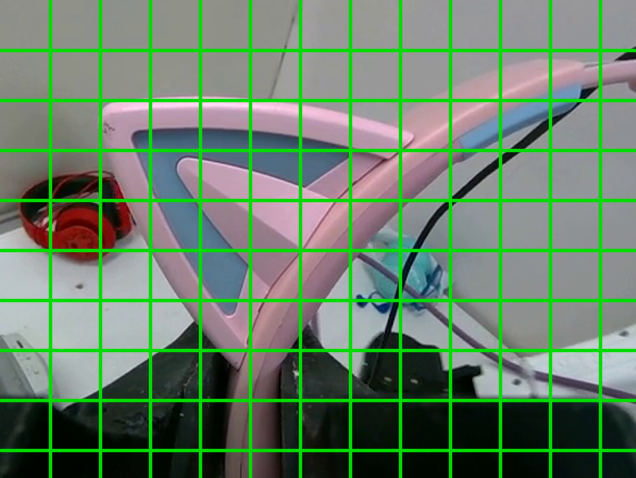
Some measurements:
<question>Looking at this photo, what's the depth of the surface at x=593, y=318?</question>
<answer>84.2 centimetres</answer>
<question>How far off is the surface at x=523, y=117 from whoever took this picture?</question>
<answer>9.6 centimetres</answer>
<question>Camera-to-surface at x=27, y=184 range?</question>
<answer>79.2 centimetres</answer>
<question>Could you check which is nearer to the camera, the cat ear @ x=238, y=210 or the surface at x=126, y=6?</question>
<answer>the cat ear @ x=238, y=210</answer>
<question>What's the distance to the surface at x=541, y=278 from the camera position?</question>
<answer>87.3 centimetres</answer>
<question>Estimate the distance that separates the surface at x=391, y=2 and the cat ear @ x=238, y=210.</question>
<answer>87.2 centimetres</answer>
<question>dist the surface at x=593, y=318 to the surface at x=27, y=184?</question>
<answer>90.7 centimetres</answer>
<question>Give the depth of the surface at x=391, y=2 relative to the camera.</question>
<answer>86.8 centimetres</answer>
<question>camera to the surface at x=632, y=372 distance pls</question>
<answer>44.5 centimetres</answer>
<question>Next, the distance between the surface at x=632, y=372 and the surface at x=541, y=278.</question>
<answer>44.2 centimetres</answer>
